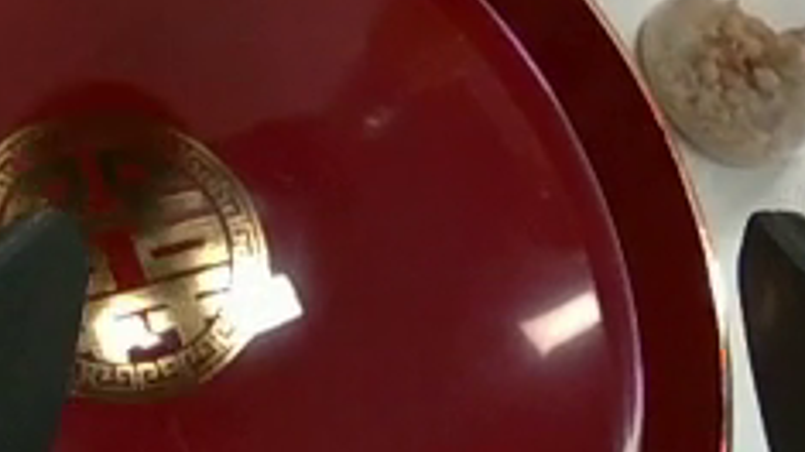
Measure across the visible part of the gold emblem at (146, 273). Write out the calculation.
Physical size ≈ 6.9 cm
Edges: (36, 125), (218, 370)
Apparent size = √((218 - 36)² + (370 - 125)²) = 305 px
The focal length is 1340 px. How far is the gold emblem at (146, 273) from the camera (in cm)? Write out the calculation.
Depth = focal length × physical size / apparent size = 1340 × 6.9 / 305 = 30.3 cm
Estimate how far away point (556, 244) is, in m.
0.358
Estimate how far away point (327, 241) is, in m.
0.326
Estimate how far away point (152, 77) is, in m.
0.326
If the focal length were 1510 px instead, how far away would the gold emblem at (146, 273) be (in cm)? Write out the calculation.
Depth = focal length × physical size / apparent size = 1510 × 6.9 / 305 = 34.2 cm
